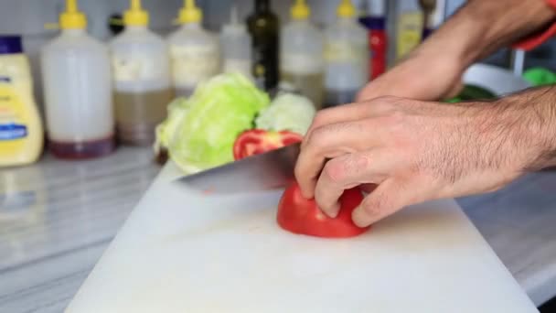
[request] is the red tomato at x=314, y=216 more distant from the lens than the condiment bottle at x=236, y=47
Format: JSON
[reply] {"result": false}
[request] Pick the nearer of pixel x=382, y=124 and the chef knife at x=248, y=173. Format: JSON
[reply] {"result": "pixel x=382, y=124"}
[request] Can you tell how far pixel x=145, y=49 is from the camera? Report lengths in millimeters. Format: JSON
[reply] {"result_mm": 1205}
[request] Report the depth value at pixel x=128, y=49. Report lengths in millimeters. Format: JSON
[reply] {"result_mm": 1198}
[request] From this vantage point, how far off is pixel x=252, y=113? Report lengths in millimeters. Format: JSON
[reply] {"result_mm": 1082}
